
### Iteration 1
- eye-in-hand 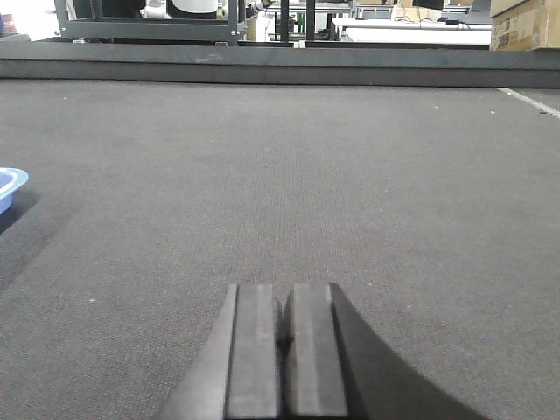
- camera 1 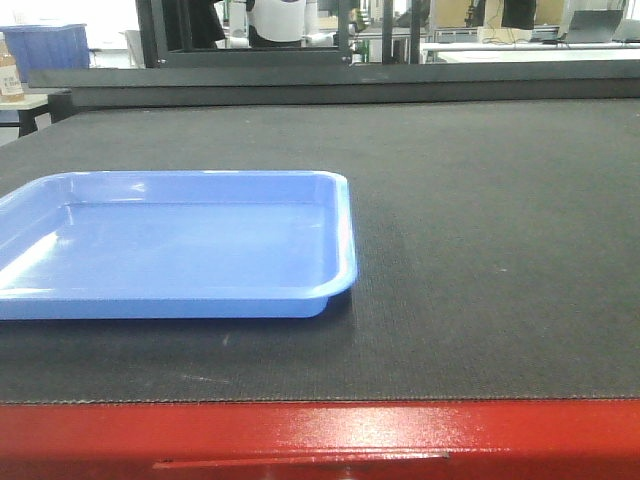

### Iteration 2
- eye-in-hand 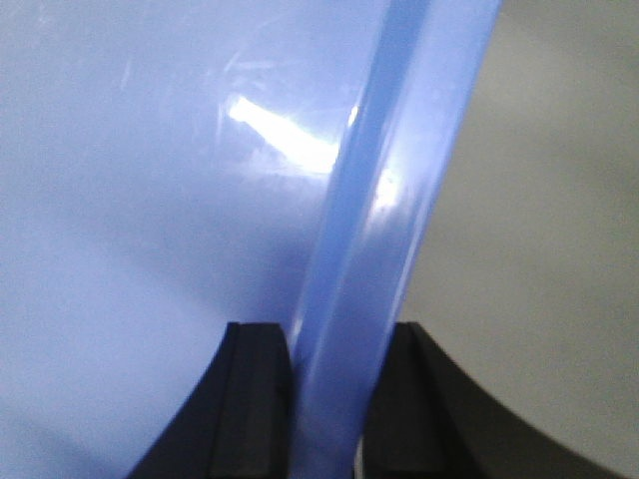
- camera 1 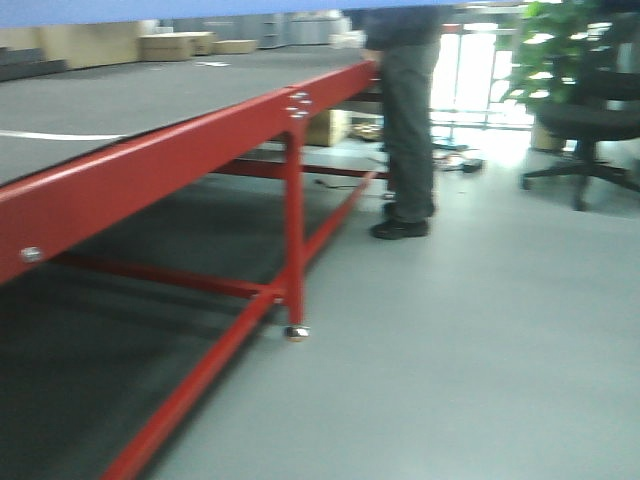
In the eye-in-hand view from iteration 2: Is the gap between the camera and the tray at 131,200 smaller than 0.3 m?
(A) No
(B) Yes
B

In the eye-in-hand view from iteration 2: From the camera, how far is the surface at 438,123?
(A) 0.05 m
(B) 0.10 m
B

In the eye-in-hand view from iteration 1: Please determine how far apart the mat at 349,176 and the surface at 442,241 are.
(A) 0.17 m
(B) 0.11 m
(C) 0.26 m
A

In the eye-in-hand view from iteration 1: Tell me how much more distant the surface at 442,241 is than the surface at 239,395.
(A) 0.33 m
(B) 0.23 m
A

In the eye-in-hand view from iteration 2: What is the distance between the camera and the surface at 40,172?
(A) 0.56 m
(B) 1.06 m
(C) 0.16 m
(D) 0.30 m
C

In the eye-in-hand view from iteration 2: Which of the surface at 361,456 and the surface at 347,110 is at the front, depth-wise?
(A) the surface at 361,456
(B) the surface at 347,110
A

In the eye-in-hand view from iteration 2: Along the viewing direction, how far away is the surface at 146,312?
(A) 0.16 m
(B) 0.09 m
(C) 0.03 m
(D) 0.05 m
A

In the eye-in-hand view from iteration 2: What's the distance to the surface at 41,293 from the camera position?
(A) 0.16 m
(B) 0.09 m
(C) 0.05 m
A

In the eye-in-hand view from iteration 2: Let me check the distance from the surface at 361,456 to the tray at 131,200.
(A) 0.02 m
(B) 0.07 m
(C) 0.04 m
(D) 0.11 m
D

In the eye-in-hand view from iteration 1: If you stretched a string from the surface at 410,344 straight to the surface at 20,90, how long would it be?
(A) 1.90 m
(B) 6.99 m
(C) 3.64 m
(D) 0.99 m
D

